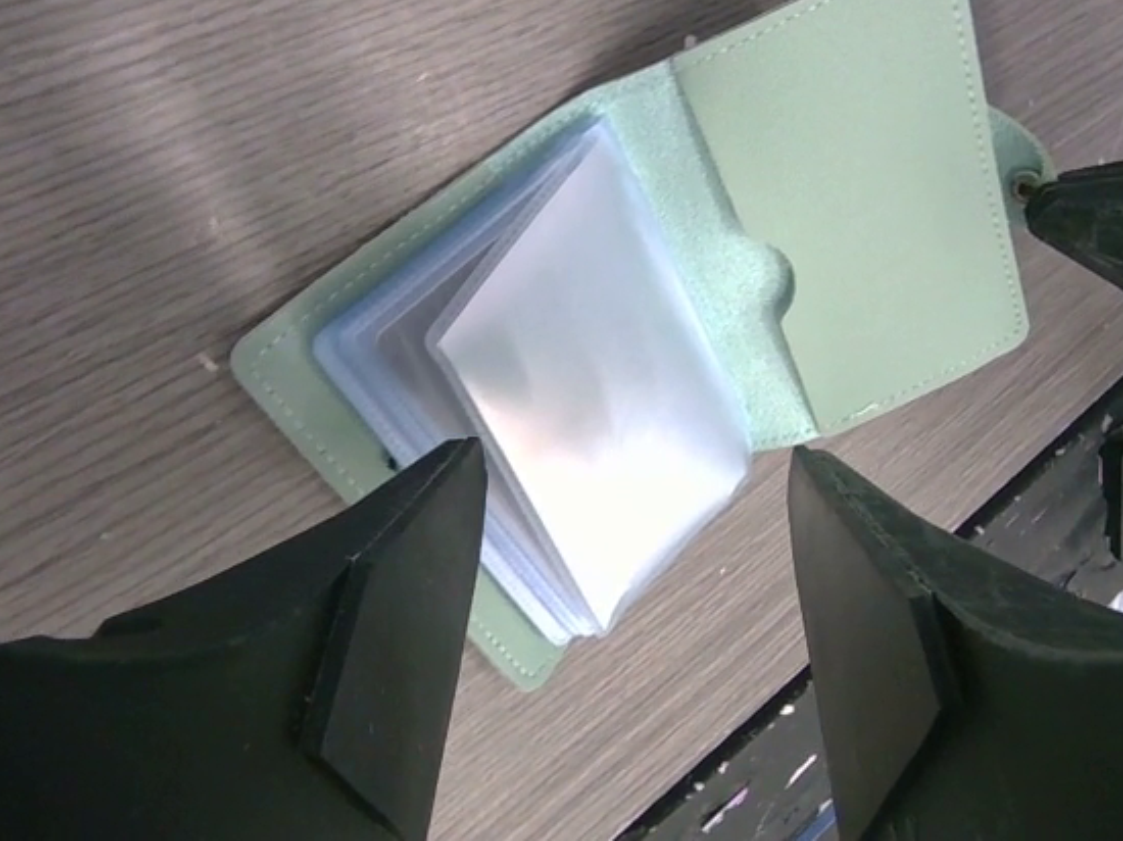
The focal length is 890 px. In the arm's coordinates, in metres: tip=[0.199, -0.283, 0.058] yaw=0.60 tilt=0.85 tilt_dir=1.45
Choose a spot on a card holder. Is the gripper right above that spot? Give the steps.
Card holder: at (825, 156)
Spot straight below the gripper: (565, 428)
Error right in the image ~ 0.061 m
Error up in the image ~ 0.048 m
Image right, in the arm's axes = (cos(yaw), sin(yaw)) = (cos(0.60), sin(0.60)) = (0.825, 0.565)
Image up, in the arm's axes = (-sin(yaw), cos(yaw)) = (-0.565, 0.825)
Move = error right * image right + error up * image up = 0.061 * (0.825, 0.565) + 0.048 * (-0.565, 0.825) = (0.023, 0.074) m
New position = tip + move = (0.199, -0.283) + (0.023, 0.074) = (0.222, -0.209) m
Length of the move = sqrt(0.023**2 + 0.074**2) = 0.077 m
Lined up (within 0.02 m)? 0.077 >= 0.02, so no
